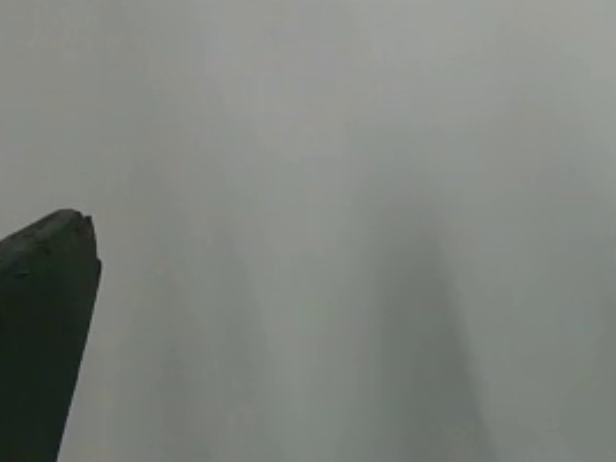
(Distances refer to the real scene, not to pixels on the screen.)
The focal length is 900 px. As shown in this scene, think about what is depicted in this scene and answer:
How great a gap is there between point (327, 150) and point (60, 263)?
0.425ft

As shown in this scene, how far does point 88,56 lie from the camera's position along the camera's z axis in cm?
28.7

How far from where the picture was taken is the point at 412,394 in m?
0.23

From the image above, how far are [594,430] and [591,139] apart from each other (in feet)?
0.24

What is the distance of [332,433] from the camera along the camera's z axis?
0.754ft

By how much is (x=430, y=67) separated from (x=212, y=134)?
6.7 cm

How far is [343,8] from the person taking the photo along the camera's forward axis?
0.27 metres

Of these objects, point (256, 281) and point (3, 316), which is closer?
point (3, 316)

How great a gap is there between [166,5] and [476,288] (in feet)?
0.45

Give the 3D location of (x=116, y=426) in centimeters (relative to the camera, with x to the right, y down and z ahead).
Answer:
(-5.0, 5.0, 24.5)

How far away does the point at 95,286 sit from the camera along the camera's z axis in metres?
0.15

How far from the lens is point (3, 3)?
0.995 feet

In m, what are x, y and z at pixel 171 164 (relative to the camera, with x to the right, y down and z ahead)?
(-0.040, -0.020, 0.266)

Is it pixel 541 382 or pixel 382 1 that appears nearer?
pixel 541 382

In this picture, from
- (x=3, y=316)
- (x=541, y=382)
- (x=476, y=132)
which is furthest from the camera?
(x=476, y=132)

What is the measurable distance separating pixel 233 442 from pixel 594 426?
8.9cm

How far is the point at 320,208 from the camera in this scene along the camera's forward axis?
249mm

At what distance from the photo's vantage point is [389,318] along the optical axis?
0.771 feet

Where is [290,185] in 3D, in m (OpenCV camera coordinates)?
(-0.005, -0.013, 0.254)

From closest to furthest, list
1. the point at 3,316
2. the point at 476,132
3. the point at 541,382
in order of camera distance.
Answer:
the point at 3,316, the point at 541,382, the point at 476,132

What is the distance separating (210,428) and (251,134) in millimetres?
82

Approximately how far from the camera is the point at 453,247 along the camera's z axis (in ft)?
0.78
